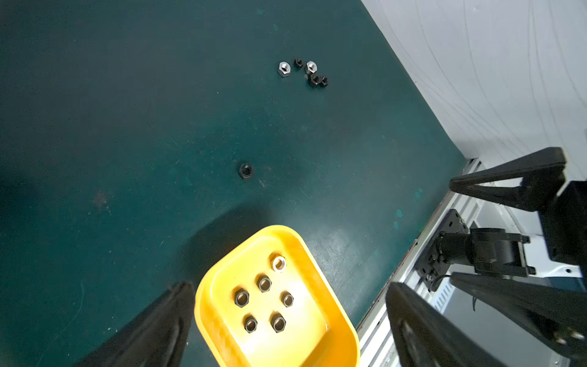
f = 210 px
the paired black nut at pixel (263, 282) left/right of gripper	left
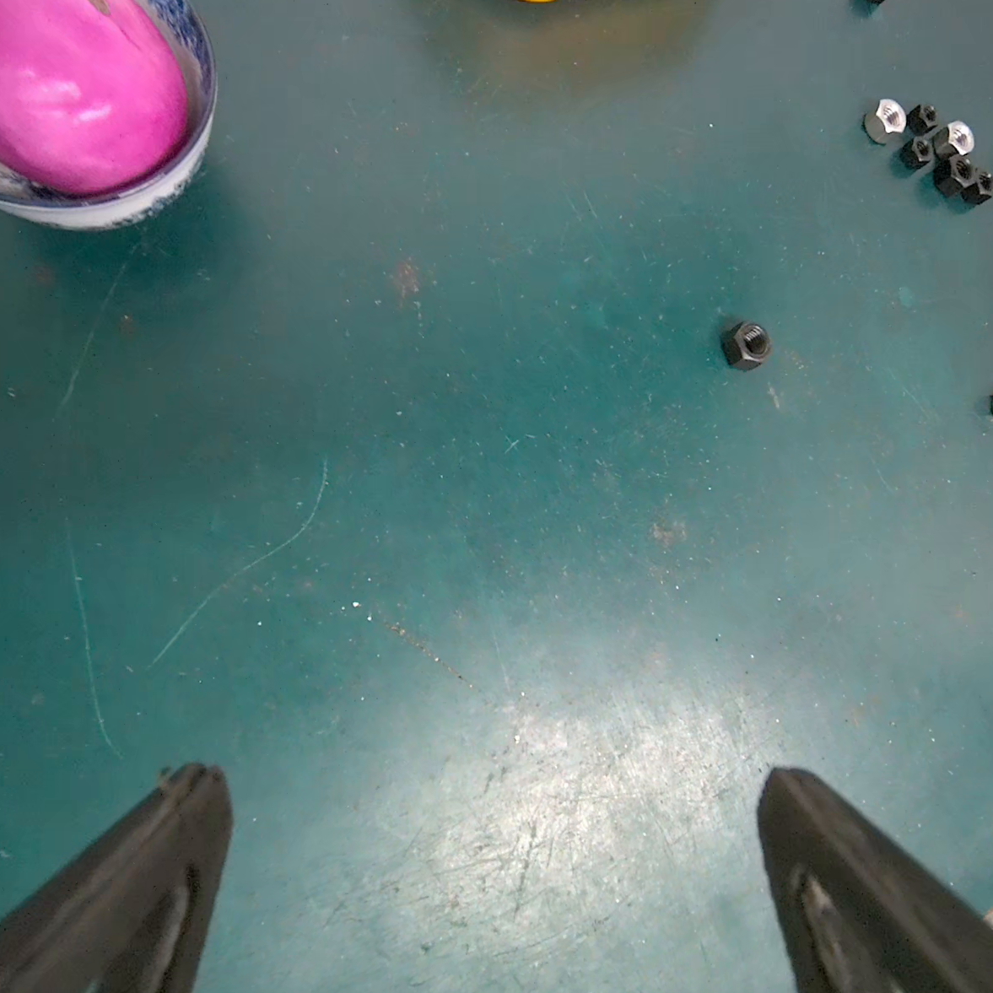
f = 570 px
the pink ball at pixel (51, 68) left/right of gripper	left
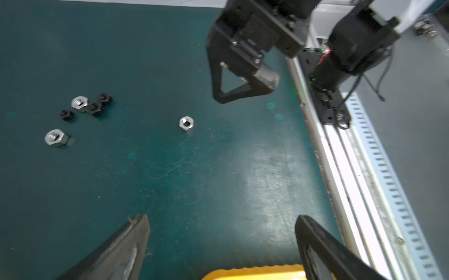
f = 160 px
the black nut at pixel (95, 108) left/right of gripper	left
